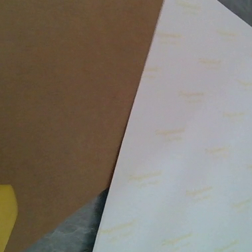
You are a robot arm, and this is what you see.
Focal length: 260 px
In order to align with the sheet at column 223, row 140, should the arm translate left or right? Right for the sheet at column 223, row 140.
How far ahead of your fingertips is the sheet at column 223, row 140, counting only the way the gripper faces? Approx. 0.156 m.
